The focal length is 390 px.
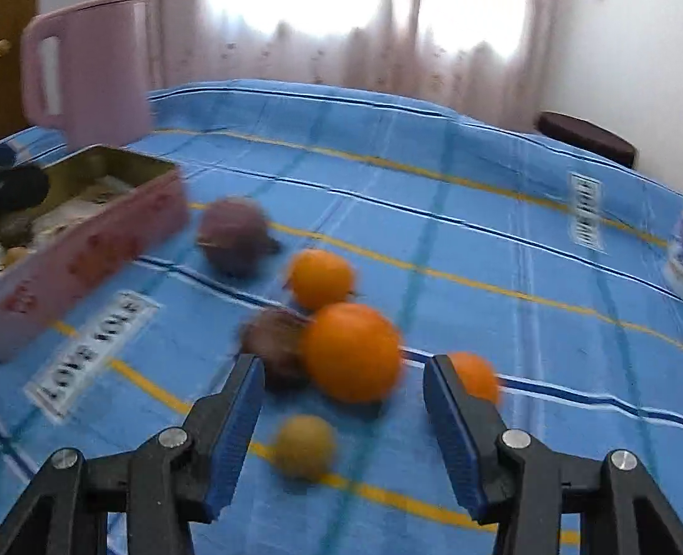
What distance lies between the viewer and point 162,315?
0.674 ft

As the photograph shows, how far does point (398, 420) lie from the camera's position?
0.17m

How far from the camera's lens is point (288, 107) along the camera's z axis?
0.44 m

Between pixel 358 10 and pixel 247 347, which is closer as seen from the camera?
pixel 247 347

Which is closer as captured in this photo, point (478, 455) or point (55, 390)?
point (478, 455)

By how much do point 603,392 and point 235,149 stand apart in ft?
1.38

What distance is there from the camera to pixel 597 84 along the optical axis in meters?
1.75

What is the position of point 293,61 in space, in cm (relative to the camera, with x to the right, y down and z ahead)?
(-16.6, -74.1, 116.5)

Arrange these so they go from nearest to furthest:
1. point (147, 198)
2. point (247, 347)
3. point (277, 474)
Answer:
point (277, 474), point (247, 347), point (147, 198)

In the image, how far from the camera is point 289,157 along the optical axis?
39.9 centimetres

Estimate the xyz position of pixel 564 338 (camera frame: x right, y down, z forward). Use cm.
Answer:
(13.9, 3.9, 20.8)

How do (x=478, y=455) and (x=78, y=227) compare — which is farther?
(x=78, y=227)

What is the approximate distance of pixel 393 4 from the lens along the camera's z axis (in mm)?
1160

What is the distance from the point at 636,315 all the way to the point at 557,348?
0.10 m

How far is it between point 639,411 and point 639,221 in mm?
250

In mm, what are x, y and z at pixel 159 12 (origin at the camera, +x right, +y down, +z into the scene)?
(-523, -753, 810)

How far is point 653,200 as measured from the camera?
0.31 metres

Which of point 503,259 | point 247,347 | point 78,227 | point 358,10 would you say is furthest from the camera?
point 358,10

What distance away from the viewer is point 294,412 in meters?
0.17

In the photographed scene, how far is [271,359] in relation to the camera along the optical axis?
0.533ft

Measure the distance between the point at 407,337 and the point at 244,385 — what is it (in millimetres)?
126

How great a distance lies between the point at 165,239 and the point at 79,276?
77 mm

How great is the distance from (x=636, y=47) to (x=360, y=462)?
258.3 centimetres
